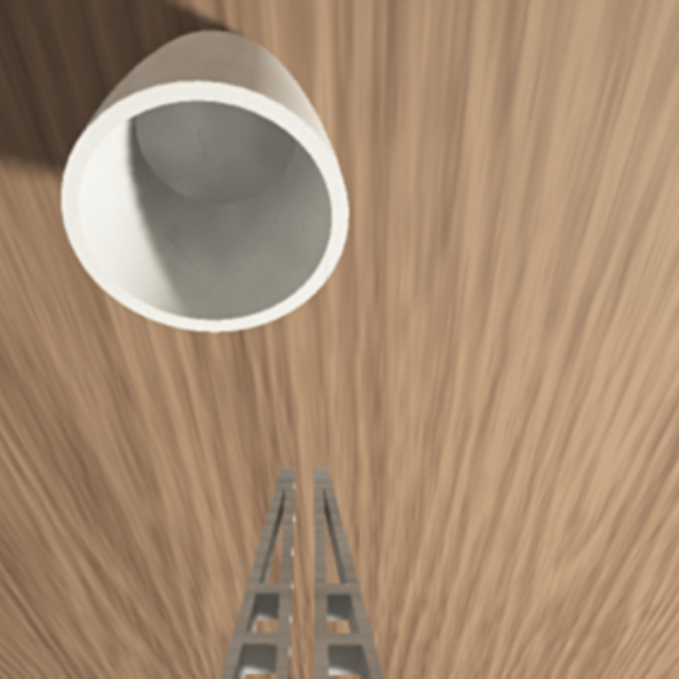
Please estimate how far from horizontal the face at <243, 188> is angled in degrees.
1 deg

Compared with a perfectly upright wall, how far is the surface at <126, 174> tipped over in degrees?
8 deg

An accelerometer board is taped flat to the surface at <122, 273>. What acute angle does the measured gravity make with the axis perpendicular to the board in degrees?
88 deg

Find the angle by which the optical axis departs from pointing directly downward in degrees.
42 deg

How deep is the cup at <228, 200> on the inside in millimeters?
40 millimeters

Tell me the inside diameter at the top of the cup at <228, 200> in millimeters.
45 millimeters

